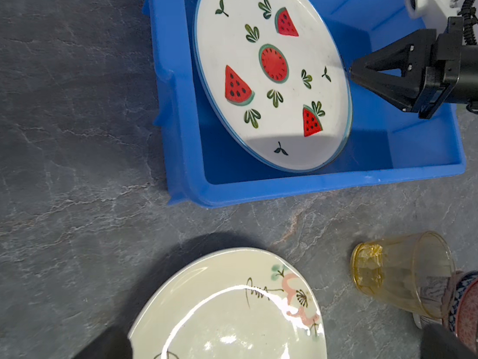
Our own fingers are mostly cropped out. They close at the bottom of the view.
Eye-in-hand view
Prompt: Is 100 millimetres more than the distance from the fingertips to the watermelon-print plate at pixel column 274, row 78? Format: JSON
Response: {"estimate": false}

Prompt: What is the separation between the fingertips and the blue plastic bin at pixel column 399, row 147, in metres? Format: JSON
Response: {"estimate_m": 0.399}

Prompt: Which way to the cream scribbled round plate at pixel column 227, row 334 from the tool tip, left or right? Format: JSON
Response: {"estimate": "left"}

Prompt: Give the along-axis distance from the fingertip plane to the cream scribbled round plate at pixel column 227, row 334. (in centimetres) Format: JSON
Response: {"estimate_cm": 11.7}

